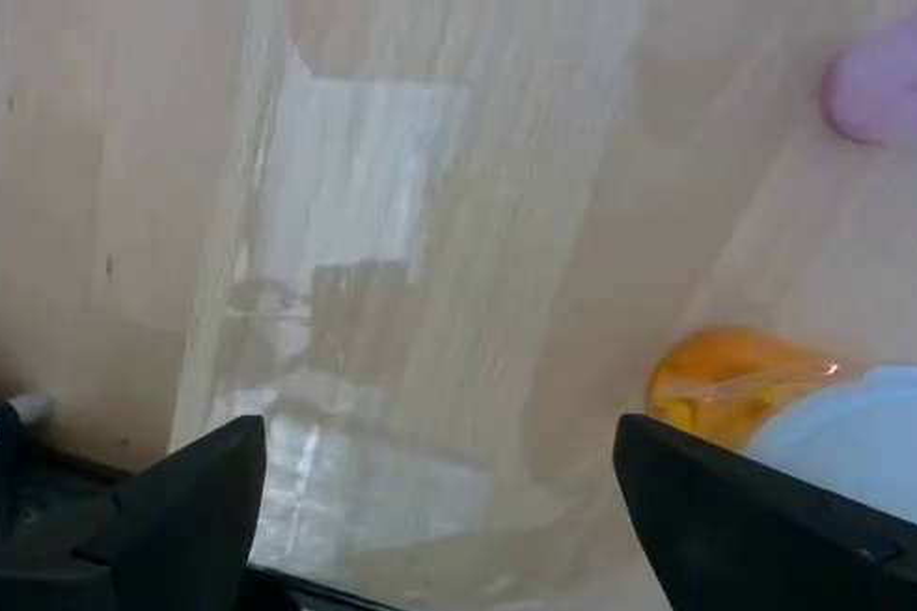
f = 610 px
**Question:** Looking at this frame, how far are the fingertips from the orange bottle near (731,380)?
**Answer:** Approx. 7.0cm.

